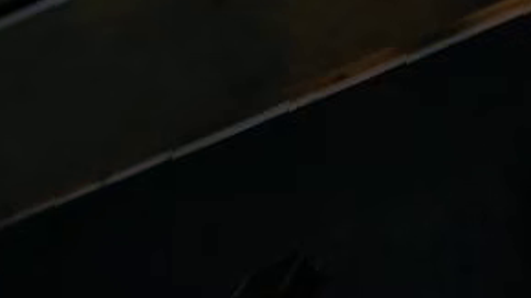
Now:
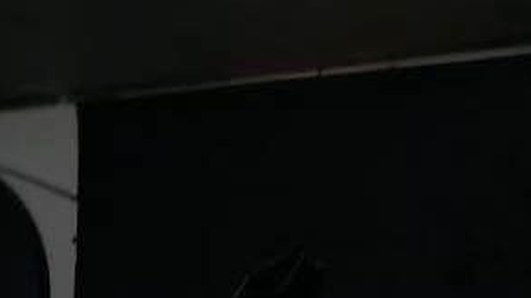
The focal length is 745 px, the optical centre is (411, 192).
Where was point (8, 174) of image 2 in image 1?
out of view
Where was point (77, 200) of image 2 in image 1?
out of view
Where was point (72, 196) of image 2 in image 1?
out of view
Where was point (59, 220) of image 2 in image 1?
out of view
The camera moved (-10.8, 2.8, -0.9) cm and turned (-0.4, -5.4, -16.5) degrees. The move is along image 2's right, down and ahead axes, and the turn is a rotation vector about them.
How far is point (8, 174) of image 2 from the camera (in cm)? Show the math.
In image 1: out of view, so can't triangulate
Depth ≈ 74.3 cm
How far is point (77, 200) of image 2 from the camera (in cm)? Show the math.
In image 1: out of view, so can't triangulate
Depth ≈ 71.5 cm
